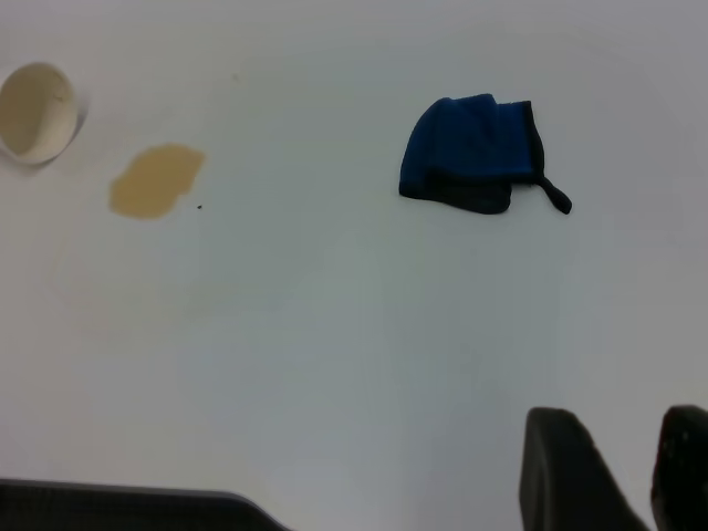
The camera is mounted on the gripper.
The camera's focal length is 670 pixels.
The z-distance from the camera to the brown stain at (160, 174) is 628 millimetres.
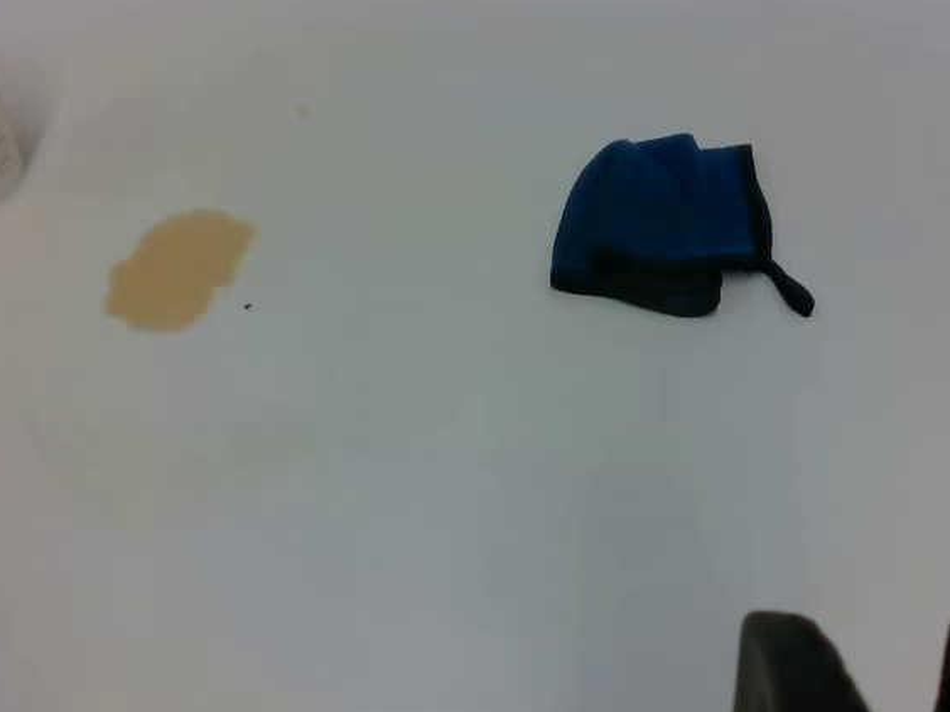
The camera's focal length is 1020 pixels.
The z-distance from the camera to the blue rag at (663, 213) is 613 millimetres.
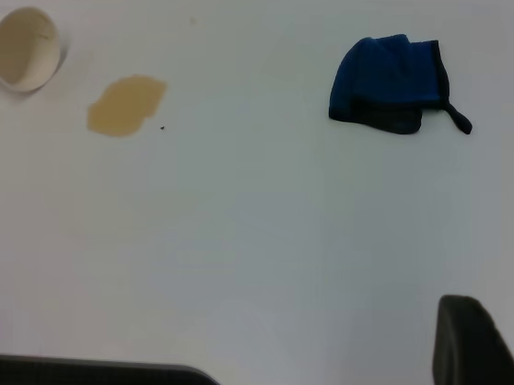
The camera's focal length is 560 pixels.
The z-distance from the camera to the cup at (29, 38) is 641 millimetres.
